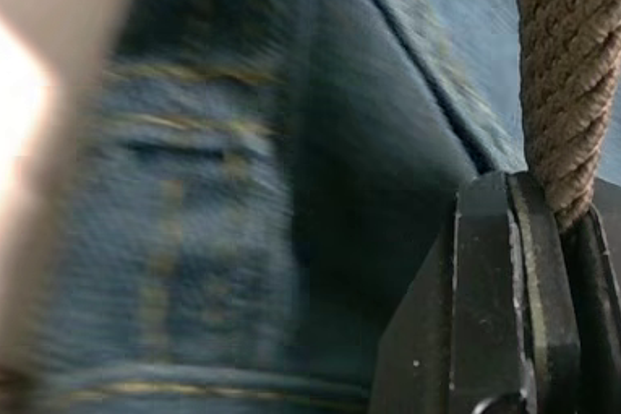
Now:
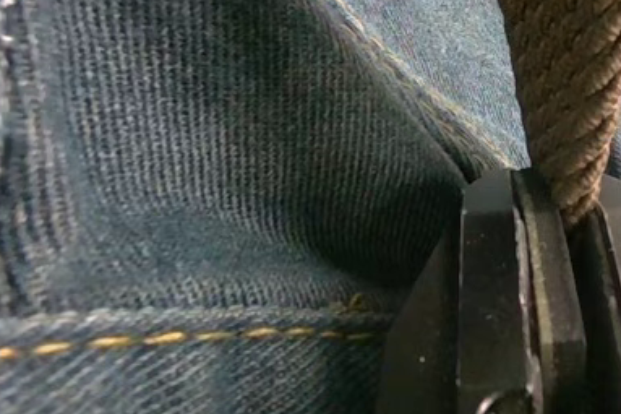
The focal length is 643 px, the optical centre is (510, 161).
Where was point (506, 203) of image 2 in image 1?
on the gripper
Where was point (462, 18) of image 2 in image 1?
hidden
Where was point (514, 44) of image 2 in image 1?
on the gripper
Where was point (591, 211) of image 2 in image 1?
on the gripper
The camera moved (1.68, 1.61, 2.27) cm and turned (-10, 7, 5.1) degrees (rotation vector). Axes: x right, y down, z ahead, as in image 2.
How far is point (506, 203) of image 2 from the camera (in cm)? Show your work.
Match in image 1: it moves with the camera, so can't triangulate
Depth ≈ 7.8 cm
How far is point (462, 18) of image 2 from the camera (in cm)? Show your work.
Match in image 1: hidden, so can't triangulate
Depth ≈ 13.3 cm
